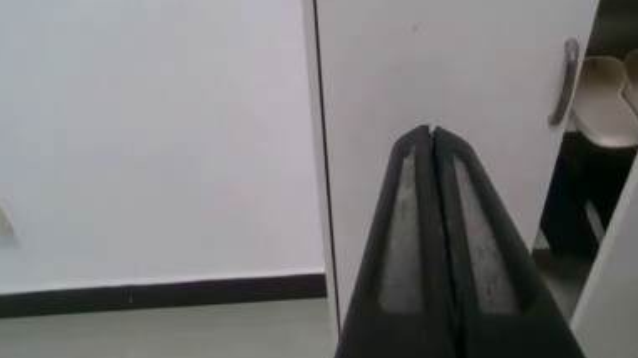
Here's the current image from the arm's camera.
Query: is point 208,236 nearer to camera compared to point 225,139
Answer yes or no.
Result: no
Query: From where the camera stands, is point 178,57 or point 345,250 closer? Reply in plain English.
Result: Pretty sure it's point 345,250.
Query: Which one's nearer, point 183,308 or point 283,193? Reply in plain English.
Result: Pretty sure it's point 283,193.
Query: What's the range from the camera to point 180,52? Reply in plain English.
Result: 83.5 centimeters or so.
